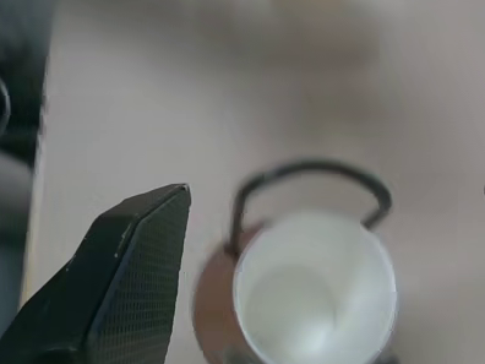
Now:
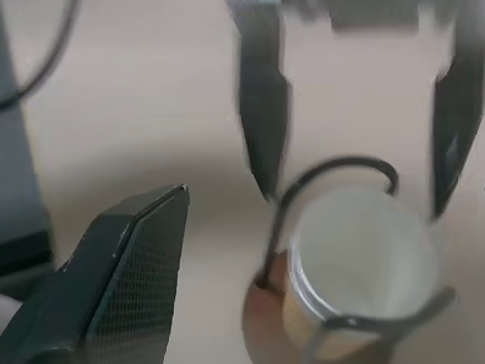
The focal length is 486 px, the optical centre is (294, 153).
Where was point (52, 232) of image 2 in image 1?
[43, 120]
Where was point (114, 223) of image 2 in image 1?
on the gripper
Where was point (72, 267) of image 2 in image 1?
on the gripper
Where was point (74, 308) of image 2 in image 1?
on the gripper
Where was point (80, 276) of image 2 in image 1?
on the gripper
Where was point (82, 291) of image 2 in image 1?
on the gripper
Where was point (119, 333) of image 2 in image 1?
on the gripper
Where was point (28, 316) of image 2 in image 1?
on the gripper
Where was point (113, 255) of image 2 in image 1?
on the gripper
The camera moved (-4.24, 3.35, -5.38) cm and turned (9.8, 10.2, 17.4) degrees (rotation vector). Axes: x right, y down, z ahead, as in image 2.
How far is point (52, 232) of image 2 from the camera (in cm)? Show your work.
In image 1: (43, 120)
Lens distortion: small
Without the rotation = (43, 120) rotated by (-9.8, -10.2, -17.4) degrees = (-69, 305)
Parallax in x = -69 - 52 = -121 px
Pixels from centre = -69 - 294 = -363 px
Depth = (focal length * move right - pixels from centre * move ahead) / parallax = (486 * (-4.24) - (-363) * (-5.38)) / (-121) = (-2060.64 - 1952.94) / (-121) = -4013.58 / (-121) = 33.2 cm
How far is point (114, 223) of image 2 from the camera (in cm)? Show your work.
In image 1: it moves with the camera, so can't triangulate
Estimated depth ≈ 7.5 cm
